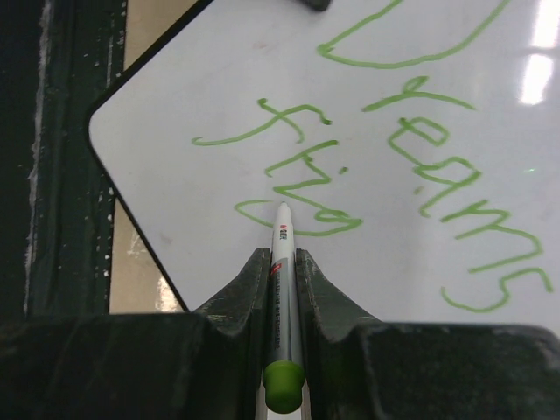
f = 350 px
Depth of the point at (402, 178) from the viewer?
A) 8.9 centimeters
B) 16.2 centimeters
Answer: B
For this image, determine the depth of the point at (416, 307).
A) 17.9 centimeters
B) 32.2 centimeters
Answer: A
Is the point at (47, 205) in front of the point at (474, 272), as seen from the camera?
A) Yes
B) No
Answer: B
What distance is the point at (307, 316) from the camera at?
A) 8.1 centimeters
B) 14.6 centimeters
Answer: A
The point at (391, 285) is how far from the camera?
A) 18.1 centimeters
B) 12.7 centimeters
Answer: A
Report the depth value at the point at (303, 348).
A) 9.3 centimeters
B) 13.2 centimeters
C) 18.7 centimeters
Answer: A
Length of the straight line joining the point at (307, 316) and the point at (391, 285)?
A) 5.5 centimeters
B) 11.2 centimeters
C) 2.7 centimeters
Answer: B
